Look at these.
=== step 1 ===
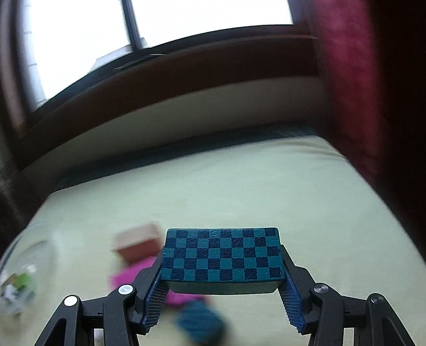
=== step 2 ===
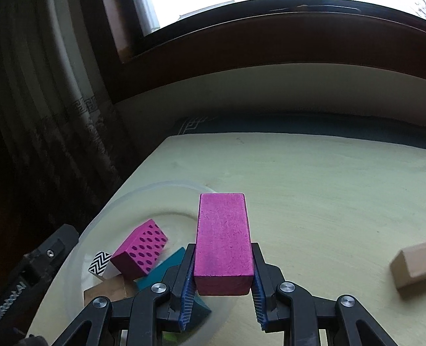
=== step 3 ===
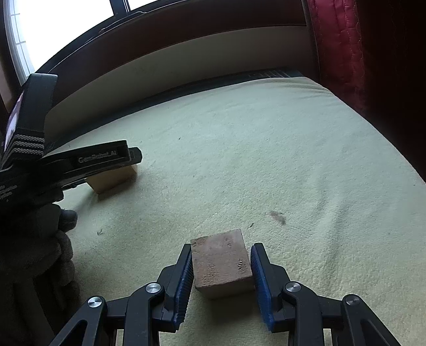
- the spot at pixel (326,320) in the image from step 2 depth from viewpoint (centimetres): 5.6
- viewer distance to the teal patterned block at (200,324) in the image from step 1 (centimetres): 12.1
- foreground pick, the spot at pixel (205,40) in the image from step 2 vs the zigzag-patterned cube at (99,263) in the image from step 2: zigzag-patterned cube at (99,263) in the image from step 2
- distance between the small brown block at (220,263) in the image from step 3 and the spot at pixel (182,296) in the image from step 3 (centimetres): 3.2
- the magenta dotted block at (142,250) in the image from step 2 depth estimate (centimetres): 18.0
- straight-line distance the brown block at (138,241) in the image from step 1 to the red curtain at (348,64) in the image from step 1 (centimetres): 44.6
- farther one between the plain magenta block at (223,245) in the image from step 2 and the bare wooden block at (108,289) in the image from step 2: bare wooden block
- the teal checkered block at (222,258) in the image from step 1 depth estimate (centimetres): 9.3
